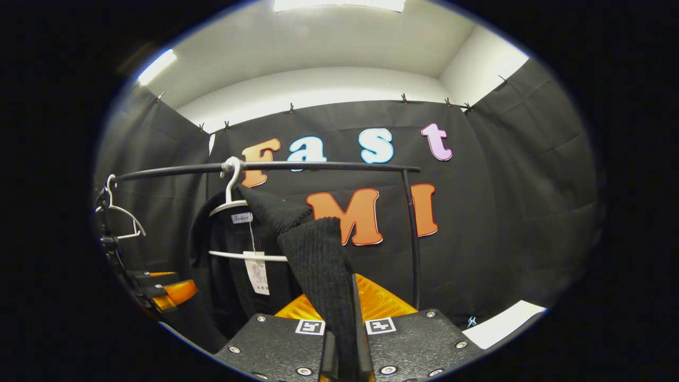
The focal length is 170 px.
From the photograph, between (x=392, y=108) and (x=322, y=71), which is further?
(x=322, y=71)

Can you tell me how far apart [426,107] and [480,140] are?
546 mm

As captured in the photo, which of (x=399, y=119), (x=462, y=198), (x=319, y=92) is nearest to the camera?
(x=462, y=198)

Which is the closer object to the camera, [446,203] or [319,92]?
[446,203]

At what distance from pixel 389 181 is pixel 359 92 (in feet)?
5.016

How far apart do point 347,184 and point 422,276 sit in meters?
0.748

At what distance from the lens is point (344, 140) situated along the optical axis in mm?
1024

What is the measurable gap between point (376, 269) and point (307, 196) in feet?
1.948

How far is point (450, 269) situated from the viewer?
778 millimetres

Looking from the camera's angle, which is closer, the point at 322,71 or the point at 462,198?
the point at 462,198

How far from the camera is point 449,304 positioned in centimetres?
71.6

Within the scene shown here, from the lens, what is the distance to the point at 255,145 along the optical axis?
3.504 feet

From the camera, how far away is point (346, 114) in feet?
3.603

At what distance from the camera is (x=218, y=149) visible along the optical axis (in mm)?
1078

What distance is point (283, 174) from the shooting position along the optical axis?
0.990m

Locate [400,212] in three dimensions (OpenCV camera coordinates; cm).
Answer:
(31.8, 10.5, 87.3)

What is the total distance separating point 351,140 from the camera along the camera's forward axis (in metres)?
1.017

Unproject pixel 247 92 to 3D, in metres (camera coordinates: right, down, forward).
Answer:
(-1.371, -1.722, 1.738)

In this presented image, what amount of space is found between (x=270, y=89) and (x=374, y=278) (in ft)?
8.520

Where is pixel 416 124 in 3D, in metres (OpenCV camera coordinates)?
(0.534, -0.575, 1.024)

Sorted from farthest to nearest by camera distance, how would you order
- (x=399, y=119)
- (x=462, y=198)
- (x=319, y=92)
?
(x=319, y=92) → (x=399, y=119) → (x=462, y=198)

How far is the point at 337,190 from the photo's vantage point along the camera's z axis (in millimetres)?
925

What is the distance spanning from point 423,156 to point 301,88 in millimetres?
1791
